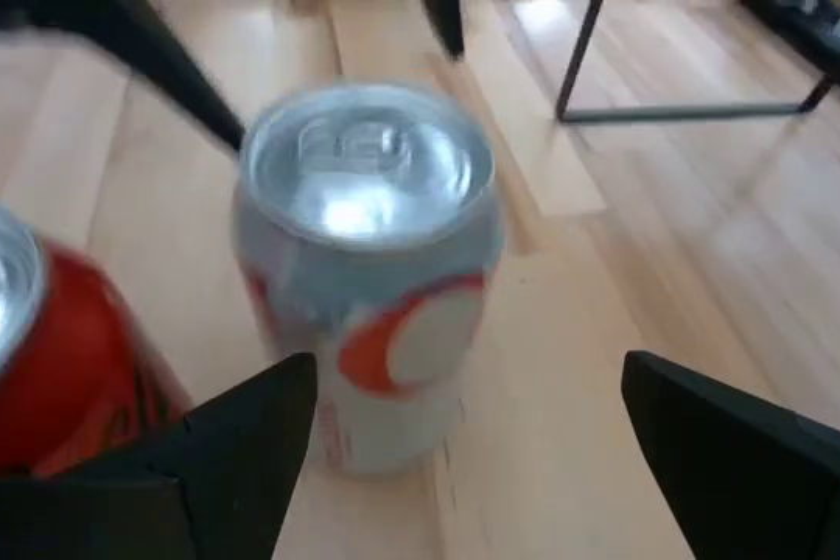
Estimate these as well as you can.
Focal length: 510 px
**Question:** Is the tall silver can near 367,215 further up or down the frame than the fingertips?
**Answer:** The tall silver can near 367,215 is further up in the frame.

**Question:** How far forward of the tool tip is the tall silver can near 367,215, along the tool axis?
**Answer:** That'd be 0.3 inches.

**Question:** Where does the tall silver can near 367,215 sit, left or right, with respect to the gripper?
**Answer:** For the tall silver can near 367,215, it's left.

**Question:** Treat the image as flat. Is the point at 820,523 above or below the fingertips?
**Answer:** The point at 820,523 appears below the fingertips in the image.

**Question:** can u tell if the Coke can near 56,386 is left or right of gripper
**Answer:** My answer: left.

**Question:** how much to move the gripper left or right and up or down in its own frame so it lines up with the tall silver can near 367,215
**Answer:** It's 0.9 inches to the left and 1.2 inches up.

